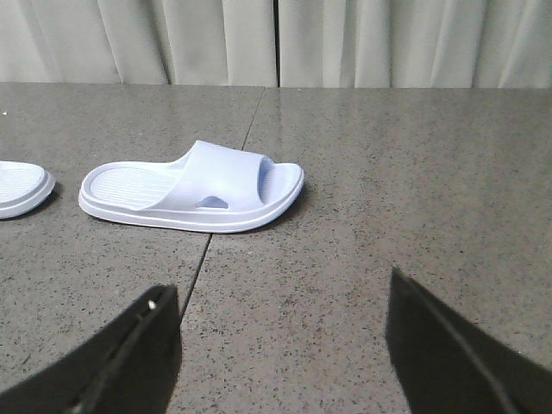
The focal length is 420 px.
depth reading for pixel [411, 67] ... 719 millimeters
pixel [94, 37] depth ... 734 millimeters
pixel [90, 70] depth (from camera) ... 773 millimeters
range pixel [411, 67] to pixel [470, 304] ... 490 millimeters
